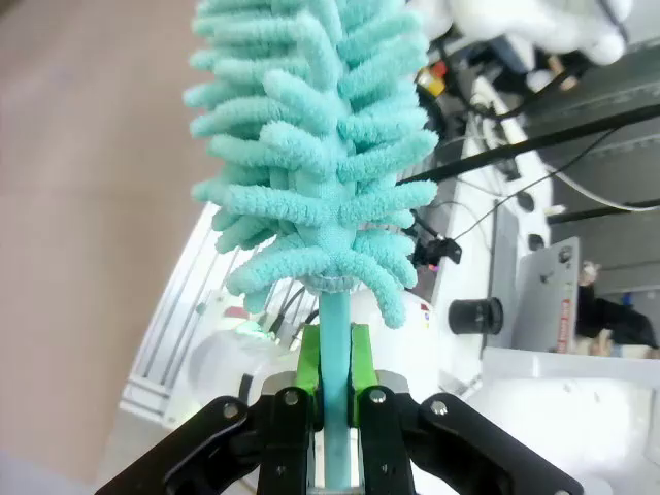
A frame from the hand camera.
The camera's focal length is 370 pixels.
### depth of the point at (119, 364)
Approximately 38.4 cm

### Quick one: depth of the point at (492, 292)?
Approximately 92.3 cm

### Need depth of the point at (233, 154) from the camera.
Approximately 9.9 cm

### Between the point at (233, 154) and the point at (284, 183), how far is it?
Approximately 1.7 cm

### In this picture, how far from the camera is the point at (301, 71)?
Approximately 8.7 cm

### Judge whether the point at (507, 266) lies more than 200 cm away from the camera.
No

